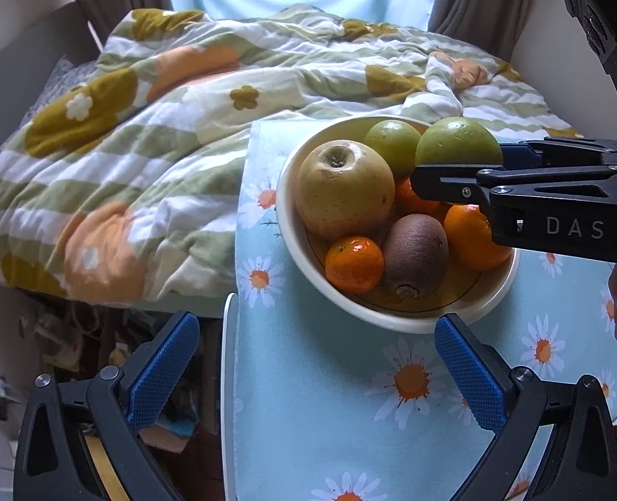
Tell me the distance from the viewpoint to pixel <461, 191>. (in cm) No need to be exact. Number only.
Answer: 11
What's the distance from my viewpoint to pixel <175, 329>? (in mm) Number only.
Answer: 94
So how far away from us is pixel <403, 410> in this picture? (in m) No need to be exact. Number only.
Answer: 0.16
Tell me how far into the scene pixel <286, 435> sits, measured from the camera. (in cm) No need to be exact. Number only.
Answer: 15
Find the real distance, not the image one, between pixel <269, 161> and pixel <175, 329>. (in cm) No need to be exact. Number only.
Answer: 20
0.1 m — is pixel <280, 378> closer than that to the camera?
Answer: No.
